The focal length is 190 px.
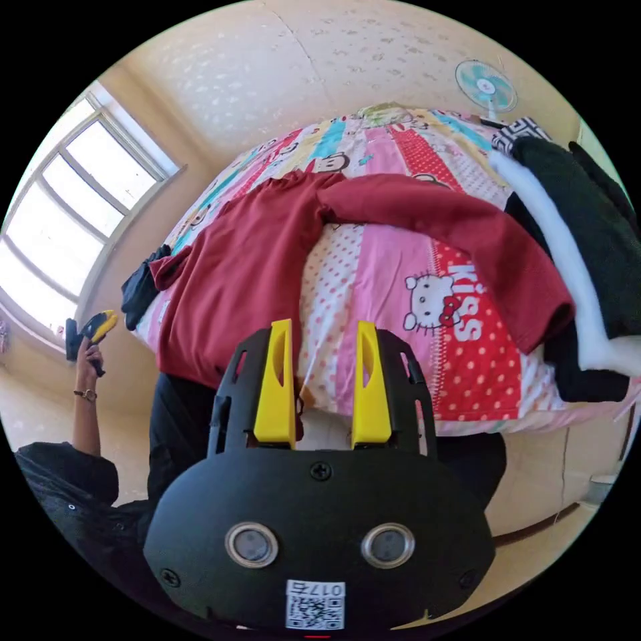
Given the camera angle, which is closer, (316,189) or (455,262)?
(455,262)

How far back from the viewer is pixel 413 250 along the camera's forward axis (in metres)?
0.242

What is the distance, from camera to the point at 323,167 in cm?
47.3

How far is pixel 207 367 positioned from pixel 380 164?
645 mm

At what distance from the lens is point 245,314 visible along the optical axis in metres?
0.292

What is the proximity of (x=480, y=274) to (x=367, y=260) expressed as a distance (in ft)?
0.532

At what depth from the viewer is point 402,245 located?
252 mm

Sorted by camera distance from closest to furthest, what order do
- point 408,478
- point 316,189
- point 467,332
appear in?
point 408,478 < point 467,332 < point 316,189

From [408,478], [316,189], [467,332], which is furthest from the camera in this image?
[316,189]

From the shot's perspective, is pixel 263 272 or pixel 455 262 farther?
pixel 263 272

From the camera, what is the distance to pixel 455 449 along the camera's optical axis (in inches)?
7.21

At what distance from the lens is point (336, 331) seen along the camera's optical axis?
0.235m

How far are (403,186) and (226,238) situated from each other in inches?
16.31

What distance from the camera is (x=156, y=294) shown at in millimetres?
550

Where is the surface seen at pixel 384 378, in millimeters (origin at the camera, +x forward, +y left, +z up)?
(78, -28, -23)

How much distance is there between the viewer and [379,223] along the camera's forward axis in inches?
11.57

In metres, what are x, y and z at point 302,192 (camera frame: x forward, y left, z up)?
(0.404, 0.045, 0.339)

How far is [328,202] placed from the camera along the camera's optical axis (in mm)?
324

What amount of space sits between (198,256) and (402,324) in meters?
0.514

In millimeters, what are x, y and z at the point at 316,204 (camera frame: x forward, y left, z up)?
(342, 9, 253)

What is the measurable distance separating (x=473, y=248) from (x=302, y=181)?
0.489 meters

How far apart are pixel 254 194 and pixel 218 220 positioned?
0.144 metres

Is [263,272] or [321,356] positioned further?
[263,272]
